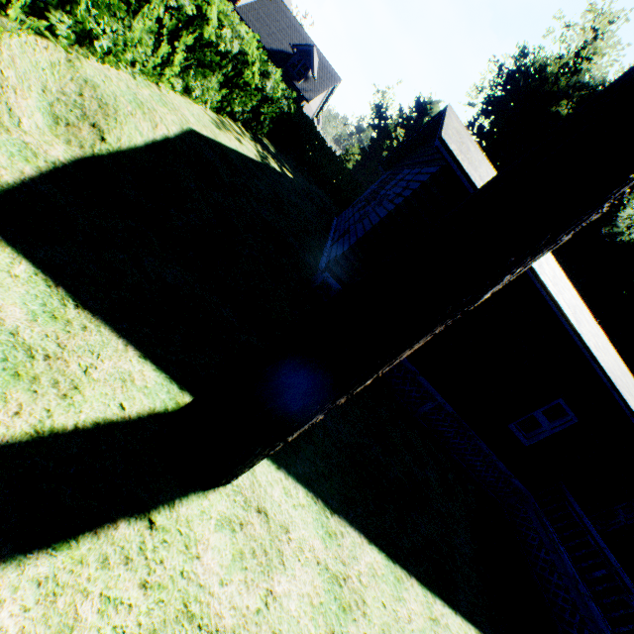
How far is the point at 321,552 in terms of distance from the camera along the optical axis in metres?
3.77

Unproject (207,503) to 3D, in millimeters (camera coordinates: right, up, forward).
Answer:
(-1065, -1817, 3084)

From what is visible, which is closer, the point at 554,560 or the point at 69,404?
the point at 69,404

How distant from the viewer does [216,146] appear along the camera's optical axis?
8.13 metres

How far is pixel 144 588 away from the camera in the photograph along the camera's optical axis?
2326 millimetres

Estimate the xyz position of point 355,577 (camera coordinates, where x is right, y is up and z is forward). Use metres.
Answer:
(0.47, -3.23, 3.93)

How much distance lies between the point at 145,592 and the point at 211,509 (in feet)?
2.65

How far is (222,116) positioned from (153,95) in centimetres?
512

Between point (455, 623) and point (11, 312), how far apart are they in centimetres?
710

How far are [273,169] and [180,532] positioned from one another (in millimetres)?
12519

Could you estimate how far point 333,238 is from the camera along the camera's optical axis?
448 inches

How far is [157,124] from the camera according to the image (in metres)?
6.25

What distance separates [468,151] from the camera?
25.2ft

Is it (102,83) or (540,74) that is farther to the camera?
(540,74)

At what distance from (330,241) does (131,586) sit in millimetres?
10171

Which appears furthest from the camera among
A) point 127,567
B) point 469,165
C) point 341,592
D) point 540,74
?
point 540,74

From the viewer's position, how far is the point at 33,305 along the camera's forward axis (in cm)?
299

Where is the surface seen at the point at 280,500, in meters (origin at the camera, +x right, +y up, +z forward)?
(-0.43, -2.20, 3.79)

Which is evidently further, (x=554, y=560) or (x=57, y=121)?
(x=554, y=560)

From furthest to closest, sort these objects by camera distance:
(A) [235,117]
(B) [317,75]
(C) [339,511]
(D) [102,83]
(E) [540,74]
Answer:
1. (B) [317,75]
2. (E) [540,74]
3. (A) [235,117]
4. (D) [102,83]
5. (C) [339,511]

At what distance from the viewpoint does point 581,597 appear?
7.96 meters

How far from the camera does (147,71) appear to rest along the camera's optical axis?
6805 millimetres

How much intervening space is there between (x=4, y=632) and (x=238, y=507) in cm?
181
